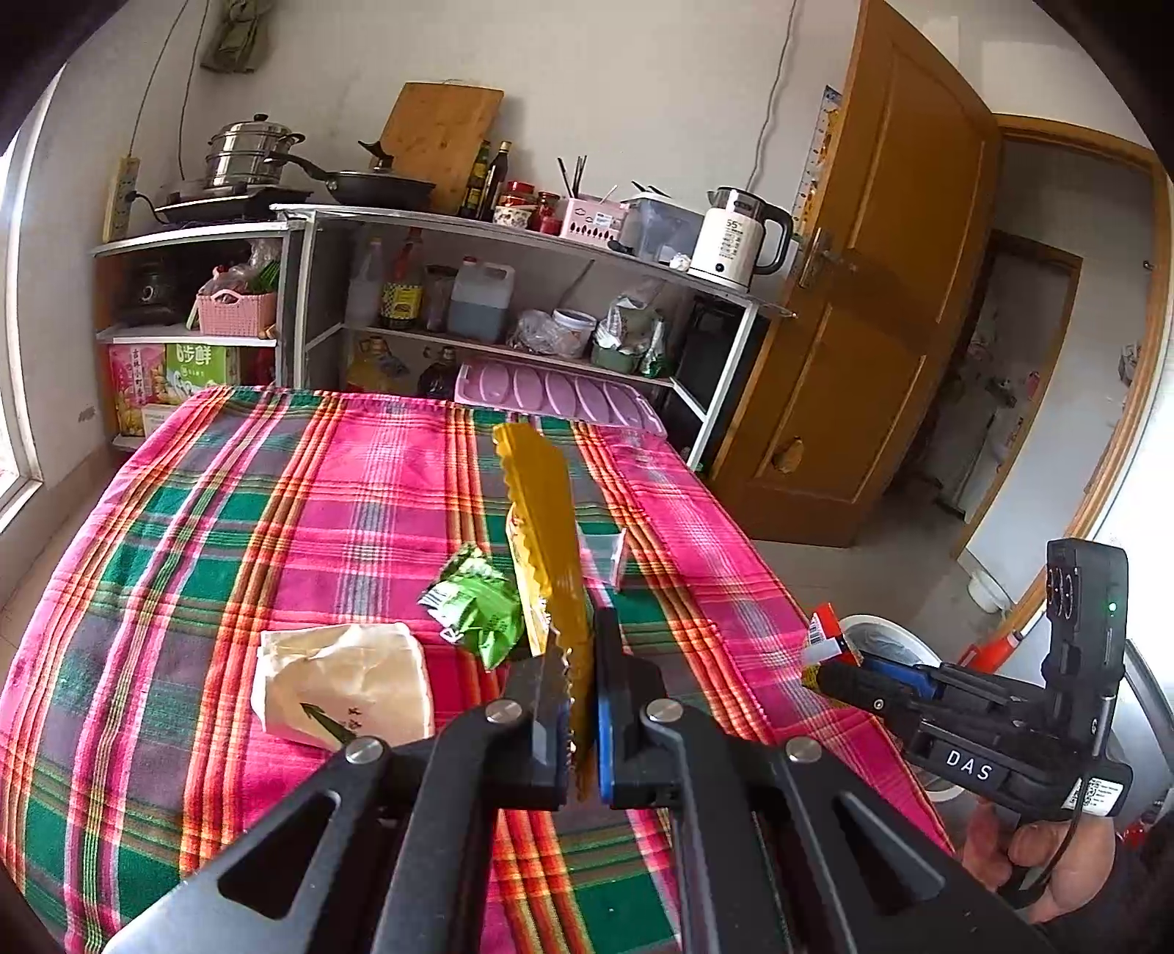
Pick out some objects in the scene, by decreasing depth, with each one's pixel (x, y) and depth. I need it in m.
1. clear plastic container: [482, 292]; 1.076 m
2. clear plastic container: [439, 280]; 1.070 m
3. clear plastic container: [657, 228]; 0.982 m
4. pink plastic basket: [585, 221]; 0.919 m
5. white electric kettle: [731, 235]; 0.816 m
6. black frying pan: [378, 187]; 0.743 m
7. pink plastic basket: [225, 312]; 0.693 m
8. white paper bag: [372, 679]; 0.173 m

